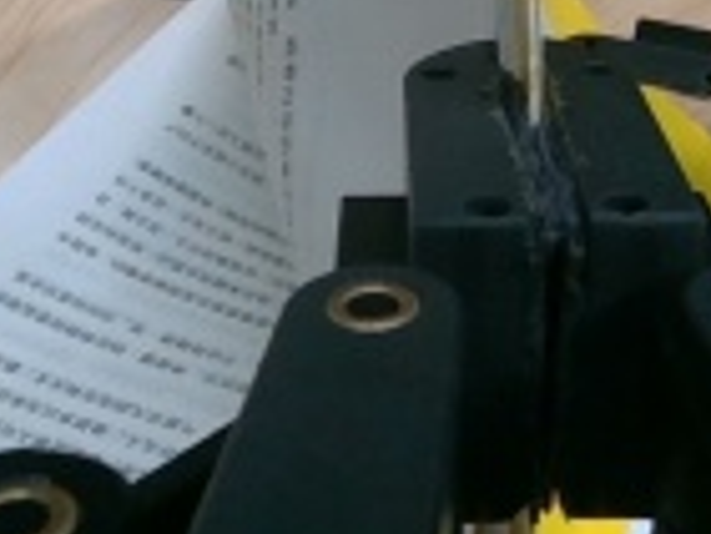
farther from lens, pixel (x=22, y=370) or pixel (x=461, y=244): pixel (x=22, y=370)
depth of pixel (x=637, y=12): 13 in
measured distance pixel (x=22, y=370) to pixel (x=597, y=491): 7 in
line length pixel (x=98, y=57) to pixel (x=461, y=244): 8 in
